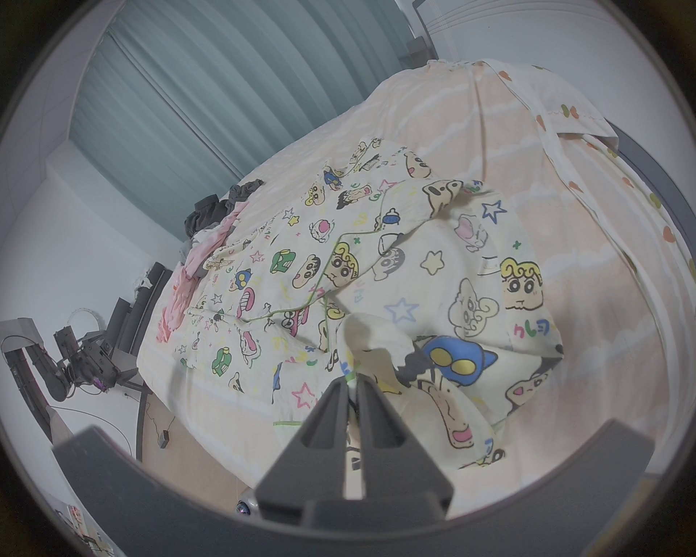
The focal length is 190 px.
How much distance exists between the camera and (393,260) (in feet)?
0.58

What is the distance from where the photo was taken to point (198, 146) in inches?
44.92

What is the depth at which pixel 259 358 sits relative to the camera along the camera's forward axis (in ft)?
0.63

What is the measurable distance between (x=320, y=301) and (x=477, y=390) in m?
0.16

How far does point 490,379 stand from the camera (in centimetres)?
8.4

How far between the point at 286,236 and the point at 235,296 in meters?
0.14

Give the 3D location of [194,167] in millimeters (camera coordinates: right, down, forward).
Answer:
(-1449, -1052, 1289)

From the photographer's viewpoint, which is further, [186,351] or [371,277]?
[186,351]

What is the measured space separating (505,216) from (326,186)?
0.27 meters

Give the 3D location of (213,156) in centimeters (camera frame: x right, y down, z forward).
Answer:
(-118.7, -108.1, 124.7)

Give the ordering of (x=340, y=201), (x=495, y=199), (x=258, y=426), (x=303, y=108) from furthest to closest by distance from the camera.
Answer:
(x=303, y=108) → (x=340, y=201) → (x=258, y=426) → (x=495, y=199)

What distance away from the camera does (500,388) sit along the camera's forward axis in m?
0.08

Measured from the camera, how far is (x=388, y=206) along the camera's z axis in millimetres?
187

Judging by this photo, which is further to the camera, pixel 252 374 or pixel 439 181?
pixel 252 374

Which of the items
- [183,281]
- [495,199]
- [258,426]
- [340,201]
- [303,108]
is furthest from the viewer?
[303,108]

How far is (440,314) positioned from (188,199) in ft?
8.10

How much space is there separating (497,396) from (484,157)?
232 mm

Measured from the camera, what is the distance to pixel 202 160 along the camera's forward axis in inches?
49.56

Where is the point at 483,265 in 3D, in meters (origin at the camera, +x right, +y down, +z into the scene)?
(0.112, -0.011, 0.135)

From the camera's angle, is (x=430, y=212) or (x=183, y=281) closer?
(x=430, y=212)

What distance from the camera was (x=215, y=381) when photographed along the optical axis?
22.9 centimetres

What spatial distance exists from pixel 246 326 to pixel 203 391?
15.5 centimetres

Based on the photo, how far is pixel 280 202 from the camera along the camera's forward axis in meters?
0.44
